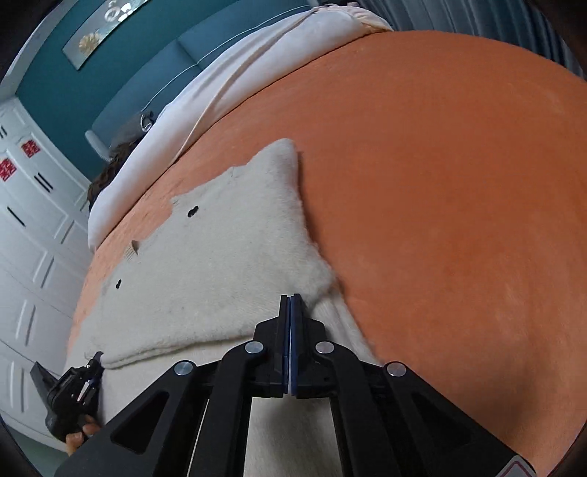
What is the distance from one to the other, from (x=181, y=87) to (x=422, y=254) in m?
1.626

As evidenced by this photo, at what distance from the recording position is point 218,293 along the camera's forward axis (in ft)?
0.521

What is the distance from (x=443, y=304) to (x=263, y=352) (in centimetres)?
9.1

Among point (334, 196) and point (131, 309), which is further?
point (131, 309)

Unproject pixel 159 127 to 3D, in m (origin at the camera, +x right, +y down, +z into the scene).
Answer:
(-0.474, -0.414, 0.610)

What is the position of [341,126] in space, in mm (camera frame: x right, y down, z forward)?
(54, -145, 244)

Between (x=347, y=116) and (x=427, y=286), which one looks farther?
(x=347, y=116)

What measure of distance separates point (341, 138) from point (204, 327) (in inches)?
8.86

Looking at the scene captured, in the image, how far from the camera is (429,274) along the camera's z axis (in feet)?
0.362

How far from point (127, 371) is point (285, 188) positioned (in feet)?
0.873

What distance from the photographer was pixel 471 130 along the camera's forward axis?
5.71 inches

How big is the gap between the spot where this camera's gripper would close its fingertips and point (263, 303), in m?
0.021

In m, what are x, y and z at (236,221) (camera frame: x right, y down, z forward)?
(-0.053, -0.023, 0.197)

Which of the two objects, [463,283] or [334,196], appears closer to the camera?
[463,283]

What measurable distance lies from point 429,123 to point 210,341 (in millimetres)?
273

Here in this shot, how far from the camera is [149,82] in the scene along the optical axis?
97.8 centimetres

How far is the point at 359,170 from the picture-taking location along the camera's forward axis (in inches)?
7.24

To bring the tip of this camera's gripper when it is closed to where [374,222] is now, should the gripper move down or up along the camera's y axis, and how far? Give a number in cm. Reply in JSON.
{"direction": "up", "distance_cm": 5.3}

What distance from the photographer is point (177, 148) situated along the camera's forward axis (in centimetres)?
63.8

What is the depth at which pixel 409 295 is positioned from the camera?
11.0 cm

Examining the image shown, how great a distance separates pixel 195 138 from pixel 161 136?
0.419 feet

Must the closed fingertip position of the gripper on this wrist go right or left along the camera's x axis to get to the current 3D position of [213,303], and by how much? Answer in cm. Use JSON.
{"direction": "left", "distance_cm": 6.1}

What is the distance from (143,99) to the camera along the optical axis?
1027mm

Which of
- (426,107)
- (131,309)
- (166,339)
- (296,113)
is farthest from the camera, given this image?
(296,113)

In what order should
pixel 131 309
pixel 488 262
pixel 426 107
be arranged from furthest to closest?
pixel 131 309
pixel 426 107
pixel 488 262

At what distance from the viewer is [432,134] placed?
0.166 meters

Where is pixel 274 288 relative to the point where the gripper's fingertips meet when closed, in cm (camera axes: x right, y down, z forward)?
(-1.4, -1.1, 0.6)
